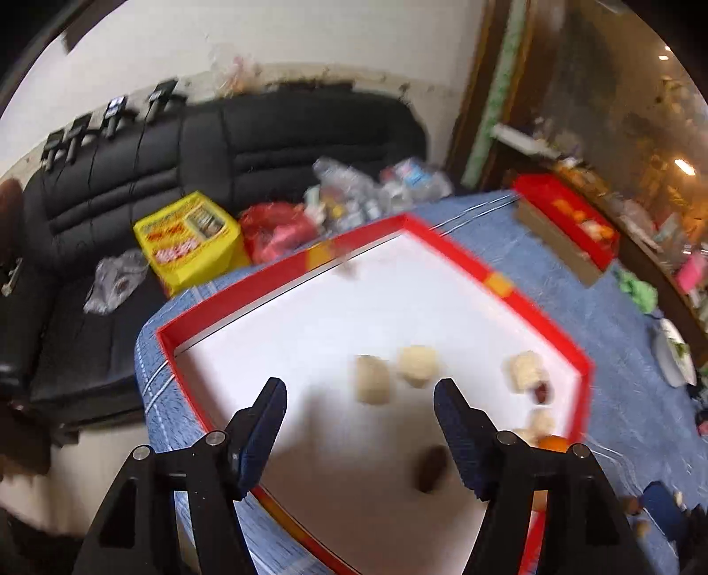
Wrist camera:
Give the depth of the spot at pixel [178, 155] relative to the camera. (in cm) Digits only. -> 64.6
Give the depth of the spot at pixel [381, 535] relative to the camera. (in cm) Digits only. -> 11.0
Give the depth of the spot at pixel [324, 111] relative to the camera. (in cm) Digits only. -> 81.8
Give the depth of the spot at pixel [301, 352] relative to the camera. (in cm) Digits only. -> 17.4
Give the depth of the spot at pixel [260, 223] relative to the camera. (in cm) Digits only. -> 64.6
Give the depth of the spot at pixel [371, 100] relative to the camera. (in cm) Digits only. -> 85.8
